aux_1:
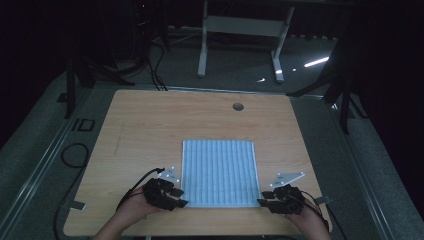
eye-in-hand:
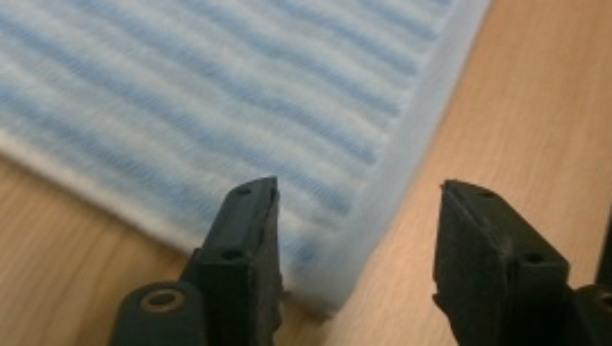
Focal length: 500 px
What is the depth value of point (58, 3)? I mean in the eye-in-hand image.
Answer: Around 6 inches.
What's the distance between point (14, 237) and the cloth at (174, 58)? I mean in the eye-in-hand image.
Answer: My estimate is 3 inches.
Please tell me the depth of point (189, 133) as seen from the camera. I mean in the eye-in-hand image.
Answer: About 6 inches.
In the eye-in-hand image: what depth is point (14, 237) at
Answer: Estimated at 5 inches.
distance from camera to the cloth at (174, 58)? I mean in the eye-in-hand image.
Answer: Roughly 6 inches from the viewpoint.
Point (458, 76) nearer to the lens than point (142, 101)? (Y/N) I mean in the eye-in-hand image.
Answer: N
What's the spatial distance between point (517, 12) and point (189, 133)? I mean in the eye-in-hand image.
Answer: I'd say 5 inches.
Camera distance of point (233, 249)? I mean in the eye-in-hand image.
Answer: About 3 inches from the camera.
